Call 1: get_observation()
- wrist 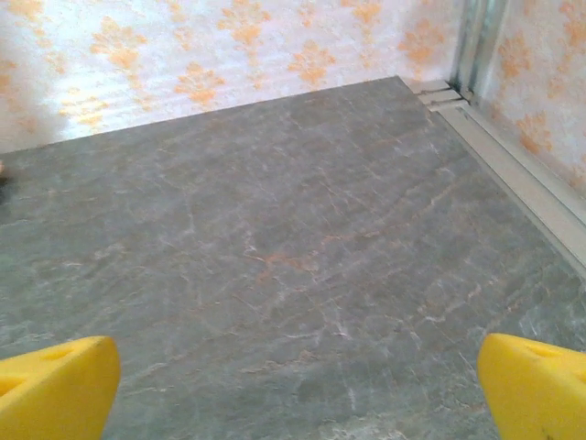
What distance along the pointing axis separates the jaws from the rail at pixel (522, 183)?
Something like 0.242 meters.

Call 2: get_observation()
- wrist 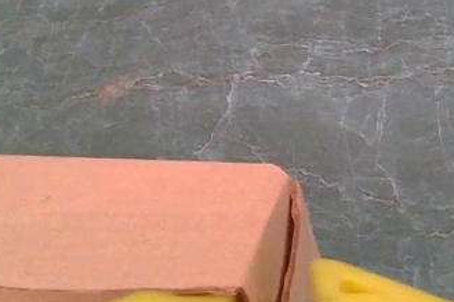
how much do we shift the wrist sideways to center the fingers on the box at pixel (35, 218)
I'd say 0.049 meters left.

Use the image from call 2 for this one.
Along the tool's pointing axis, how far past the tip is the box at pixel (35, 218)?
Around 0.018 meters to go.

